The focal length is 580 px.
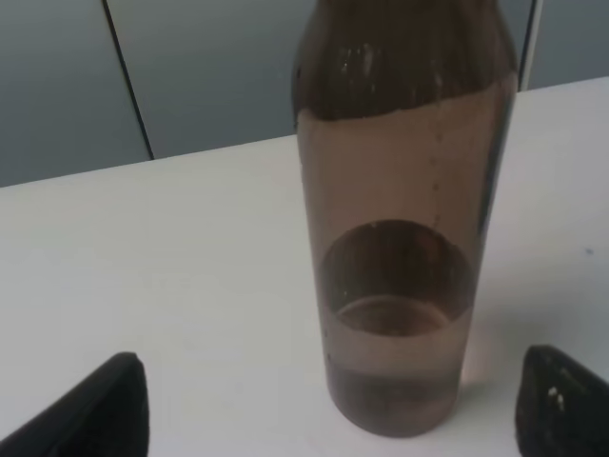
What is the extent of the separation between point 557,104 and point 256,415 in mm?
350

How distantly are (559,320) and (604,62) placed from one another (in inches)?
16.51

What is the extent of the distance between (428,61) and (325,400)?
174 mm

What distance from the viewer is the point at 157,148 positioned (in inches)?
23.54

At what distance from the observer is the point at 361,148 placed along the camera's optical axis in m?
0.162

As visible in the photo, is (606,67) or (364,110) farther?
(606,67)

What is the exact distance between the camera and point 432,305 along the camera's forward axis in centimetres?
20.1

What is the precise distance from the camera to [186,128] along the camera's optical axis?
23.26 inches

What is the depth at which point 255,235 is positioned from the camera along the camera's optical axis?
1.182 feet

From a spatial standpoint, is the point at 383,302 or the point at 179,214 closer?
the point at 383,302

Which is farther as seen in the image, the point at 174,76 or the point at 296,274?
the point at 174,76

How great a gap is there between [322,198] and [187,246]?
19.0cm

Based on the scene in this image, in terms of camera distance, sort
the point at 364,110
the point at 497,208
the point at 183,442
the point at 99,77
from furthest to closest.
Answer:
the point at 99,77 → the point at 497,208 → the point at 183,442 → the point at 364,110

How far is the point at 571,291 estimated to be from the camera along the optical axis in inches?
12.31

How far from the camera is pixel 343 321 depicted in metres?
0.215

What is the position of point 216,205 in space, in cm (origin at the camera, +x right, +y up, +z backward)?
(-5.8, 1.4, -38.7)

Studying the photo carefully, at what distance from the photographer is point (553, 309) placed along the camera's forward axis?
11.94 inches

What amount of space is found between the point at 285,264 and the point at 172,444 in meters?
0.120

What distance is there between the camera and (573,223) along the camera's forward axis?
35.5 cm

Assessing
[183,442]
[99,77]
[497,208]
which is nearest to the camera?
[183,442]

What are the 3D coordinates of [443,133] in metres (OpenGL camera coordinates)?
(0.038, 0.025, -0.157)

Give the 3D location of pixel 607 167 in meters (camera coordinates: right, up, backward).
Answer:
(0.207, 0.040, -0.397)

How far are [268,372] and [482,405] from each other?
0.100 m
